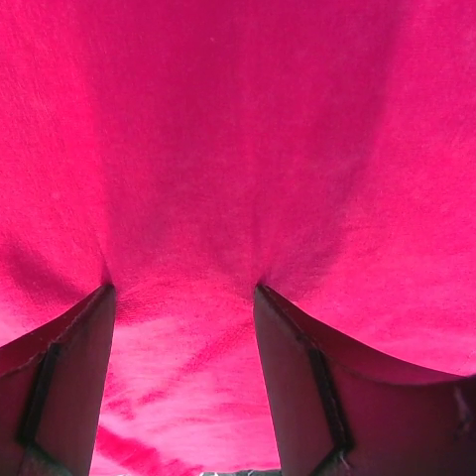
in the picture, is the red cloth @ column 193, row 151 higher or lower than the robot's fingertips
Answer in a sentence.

In the picture, the red cloth @ column 193, row 151 appears higher than the robot's fingertips.

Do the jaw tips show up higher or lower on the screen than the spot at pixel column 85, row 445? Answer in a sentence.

In the shot, the jaw tips appear higher than the spot at pixel column 85, row 445.

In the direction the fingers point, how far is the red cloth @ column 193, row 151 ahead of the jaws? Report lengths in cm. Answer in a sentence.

Only counting the approach direction, the red cloth @ column 193, row 151 is forward of the fingertip plane by 0.7 cm.

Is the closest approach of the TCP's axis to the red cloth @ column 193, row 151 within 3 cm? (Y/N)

N

